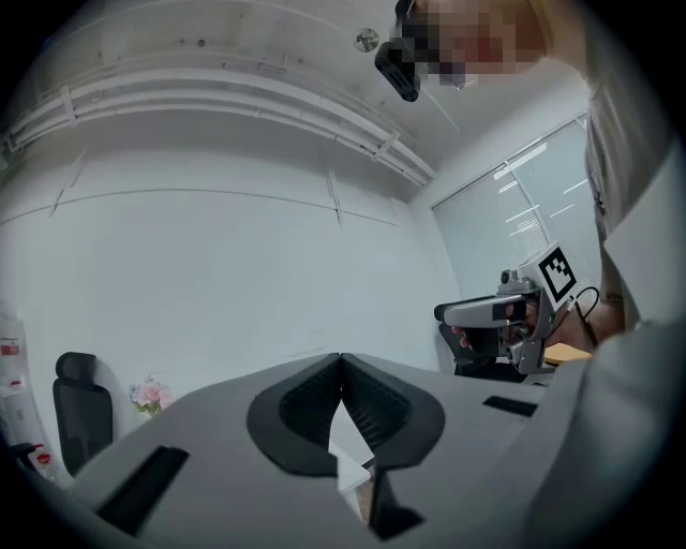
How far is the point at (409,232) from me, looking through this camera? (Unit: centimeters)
About 186.2cm from the camera.
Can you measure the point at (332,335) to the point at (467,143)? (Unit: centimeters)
About 249.7cm, straight-line.
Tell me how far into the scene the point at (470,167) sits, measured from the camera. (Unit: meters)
Roughly 1.356m from the viewpoint.
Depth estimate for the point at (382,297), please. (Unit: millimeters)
I'd estimate 1271mm.
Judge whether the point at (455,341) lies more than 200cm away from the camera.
No
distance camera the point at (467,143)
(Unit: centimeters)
It's 130.6cm away.
